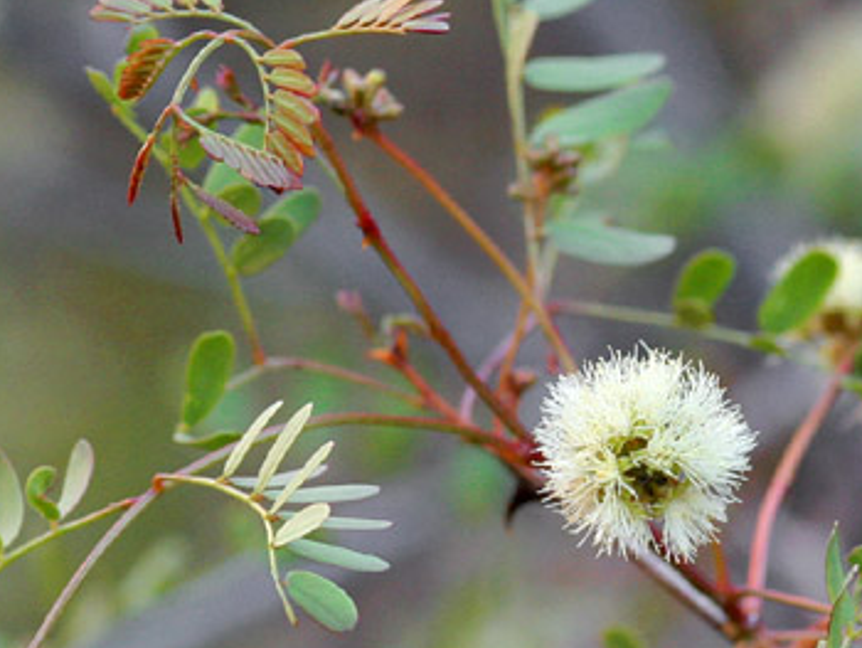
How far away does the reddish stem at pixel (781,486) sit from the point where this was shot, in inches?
Approximately 6.6 inches.
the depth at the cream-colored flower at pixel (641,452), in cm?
Roughly 15.4 centimetres.
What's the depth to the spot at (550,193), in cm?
17.3 centimetres.
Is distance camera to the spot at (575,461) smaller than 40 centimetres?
yes
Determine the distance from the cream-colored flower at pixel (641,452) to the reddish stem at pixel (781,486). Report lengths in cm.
They're about 1.8 centimetres apart.
